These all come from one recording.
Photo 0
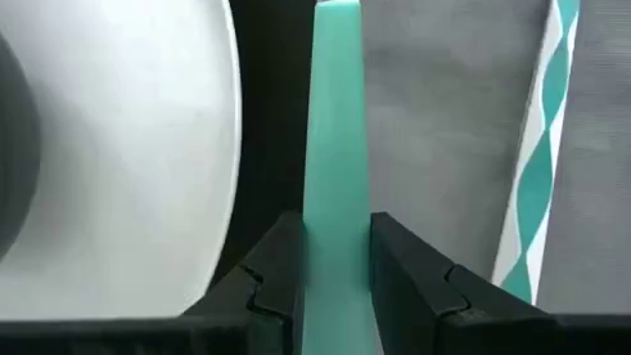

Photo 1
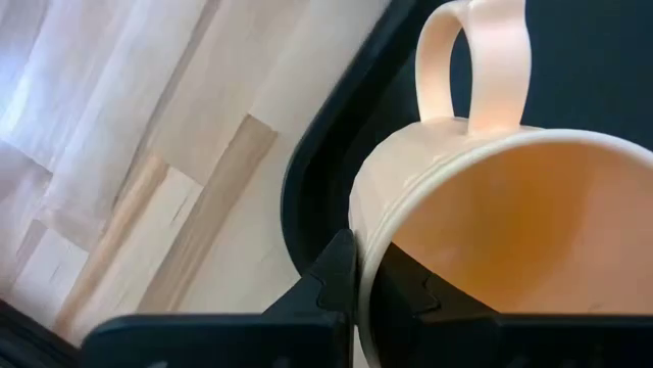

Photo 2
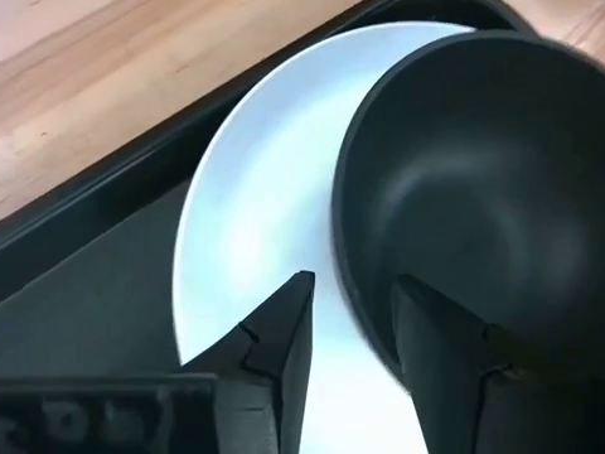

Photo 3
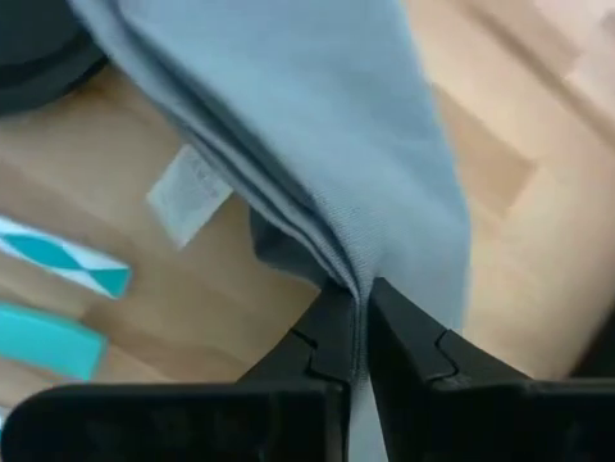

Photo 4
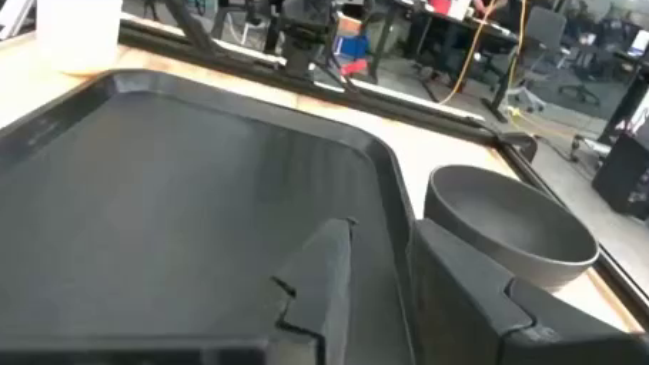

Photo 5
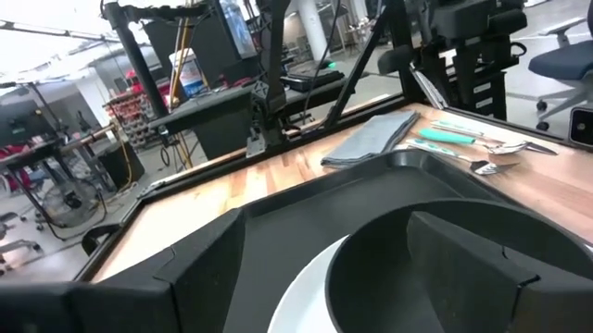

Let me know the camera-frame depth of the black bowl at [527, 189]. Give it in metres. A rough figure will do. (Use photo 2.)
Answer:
~0.19 m
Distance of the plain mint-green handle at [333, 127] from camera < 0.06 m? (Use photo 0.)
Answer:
no
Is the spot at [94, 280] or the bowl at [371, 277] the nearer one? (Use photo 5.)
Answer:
the bowl at [371, 277]
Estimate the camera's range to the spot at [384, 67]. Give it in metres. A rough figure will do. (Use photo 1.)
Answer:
~0.19 m
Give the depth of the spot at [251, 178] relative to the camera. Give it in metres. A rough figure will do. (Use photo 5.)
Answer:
~0.66 m
